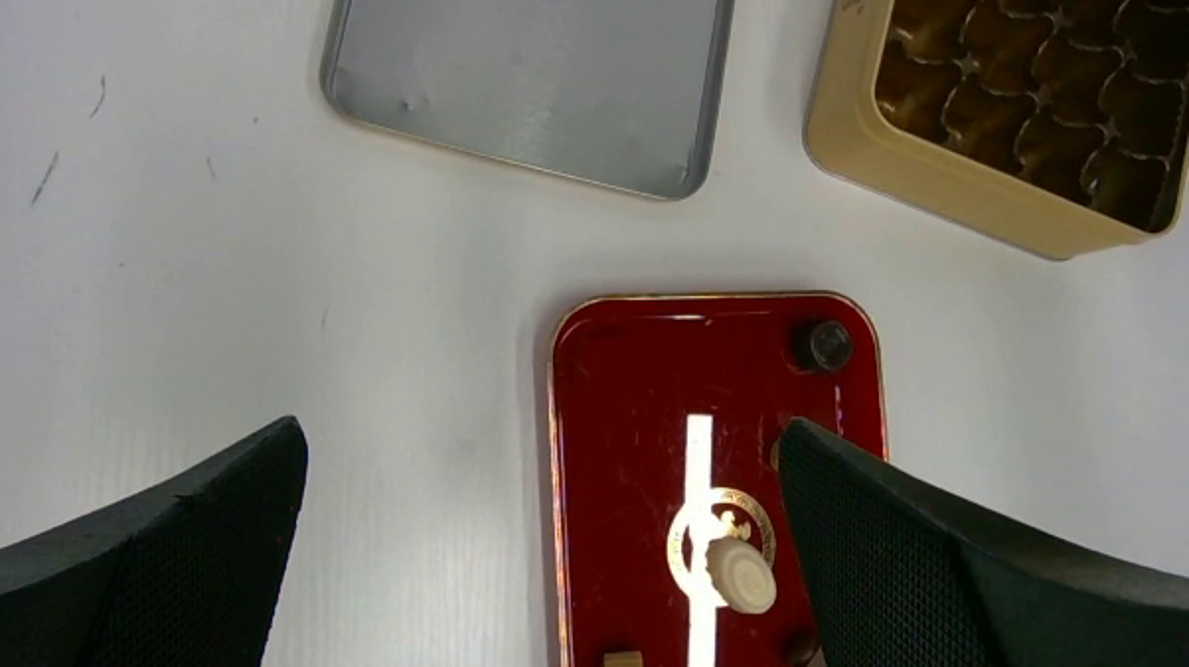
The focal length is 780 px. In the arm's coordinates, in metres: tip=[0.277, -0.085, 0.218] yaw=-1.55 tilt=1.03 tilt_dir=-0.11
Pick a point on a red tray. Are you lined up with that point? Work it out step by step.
Red tray: pixel (642, 370)
Spot straight below the gripper: (445, 452)
Gap right in the image: about 0.092 m
Gap up in the image: about 0.039 m
Image right, in the arm's axes = (cos(yaw), sin(yaw)) = (cos(-1.55), sin(-1.55)) = (0.021, -1.000)
Image up, in the arm's axes = (-sin(yaw), cos(yaw)) = (1.000, 0.021)
Move = gap right * image right + gap up * image up = 0.092 * (0.021, -1.000) + 0.039 * (1.000, 0.021) = (0.041, -0.091) m
Target = tip + move = (0.277, -0.085) + (0.041, -0.091) = (0.318, -0.176) m
Length of the move = sqrt(0.041^2 + (-0.091)^2) = 0.100 m
Lined up (within 0.02 m)? 0.100 >= 0.02, so no
